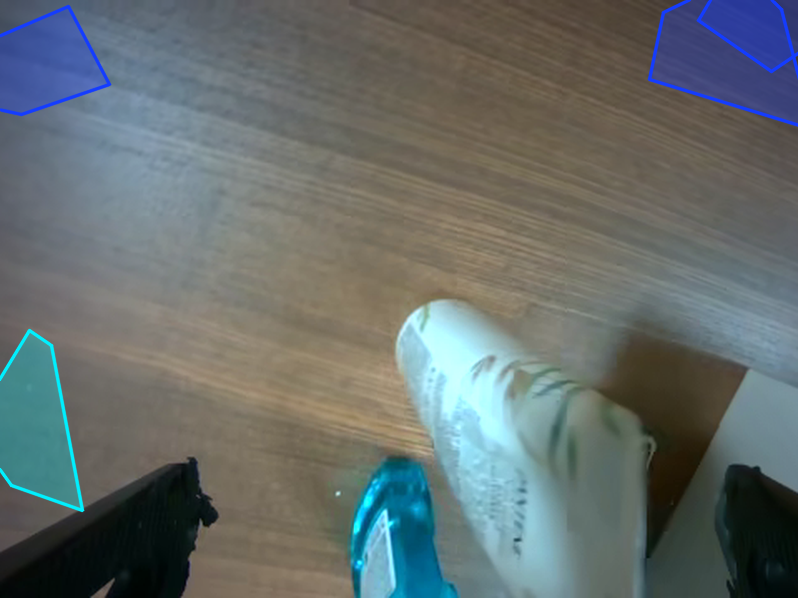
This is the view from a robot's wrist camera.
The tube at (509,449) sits three centimetres from the gripper's fingertips.
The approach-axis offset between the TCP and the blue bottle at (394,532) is ten centimetres.
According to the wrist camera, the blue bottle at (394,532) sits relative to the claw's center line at thirteen centimetres down.
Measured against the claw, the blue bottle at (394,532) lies left.
